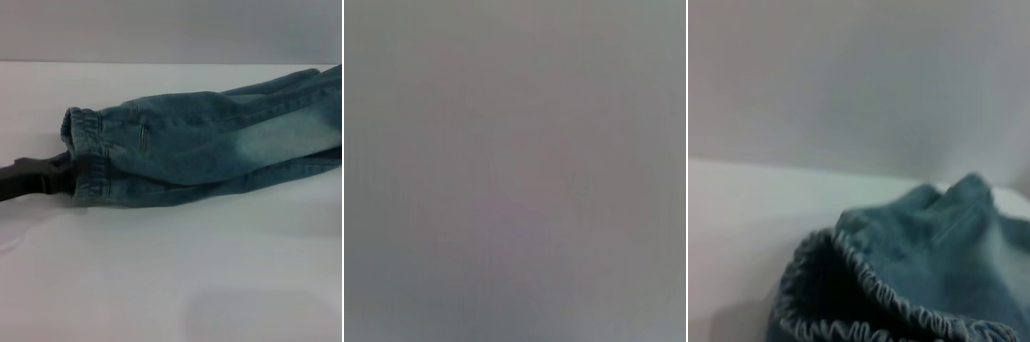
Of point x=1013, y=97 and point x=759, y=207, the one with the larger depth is point x=1013, y=97.
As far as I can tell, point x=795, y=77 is 0.401m from the camera.
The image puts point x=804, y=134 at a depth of 0.452m.
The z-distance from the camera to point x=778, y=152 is 0.448m.
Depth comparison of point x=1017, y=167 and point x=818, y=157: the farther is point x=1017, y=167.
